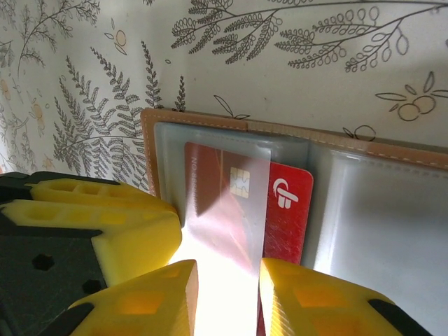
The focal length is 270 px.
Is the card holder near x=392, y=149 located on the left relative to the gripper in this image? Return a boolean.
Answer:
false
